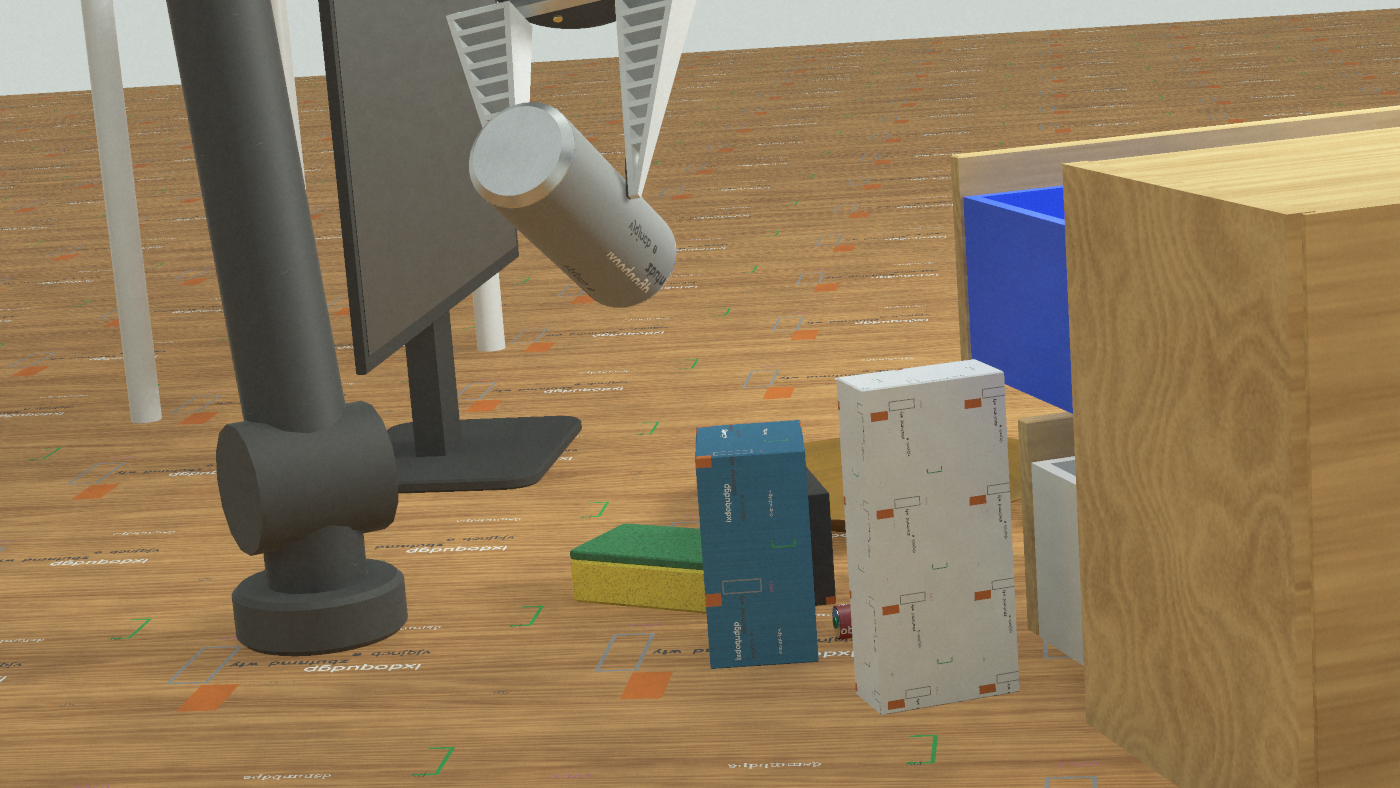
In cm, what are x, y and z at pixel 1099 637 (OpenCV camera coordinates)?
(21.2, 12.9, 137.3)

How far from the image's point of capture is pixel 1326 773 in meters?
1.176

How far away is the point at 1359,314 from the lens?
1.138 metres

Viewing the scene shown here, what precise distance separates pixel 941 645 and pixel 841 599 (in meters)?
0.227

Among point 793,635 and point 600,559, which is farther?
point 600,559

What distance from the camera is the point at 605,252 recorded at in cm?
123.5

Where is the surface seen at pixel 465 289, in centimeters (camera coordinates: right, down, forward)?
(-19.5, -8.7, 215.4)

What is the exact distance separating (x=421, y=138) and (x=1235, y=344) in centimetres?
98.3

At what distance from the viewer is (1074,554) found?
1.449m

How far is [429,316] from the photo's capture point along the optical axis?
2036 mm

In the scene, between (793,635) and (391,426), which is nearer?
(793,635)

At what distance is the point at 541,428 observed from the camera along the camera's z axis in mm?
2182

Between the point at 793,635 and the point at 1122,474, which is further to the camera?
the point at 793,635

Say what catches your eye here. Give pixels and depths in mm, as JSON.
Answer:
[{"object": "can", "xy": [571, 204], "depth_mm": 1192}]

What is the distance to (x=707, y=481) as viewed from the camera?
4.984 feet

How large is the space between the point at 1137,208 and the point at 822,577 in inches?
18.12

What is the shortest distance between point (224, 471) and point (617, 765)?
0.399 metres

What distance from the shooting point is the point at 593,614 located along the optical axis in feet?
5.487
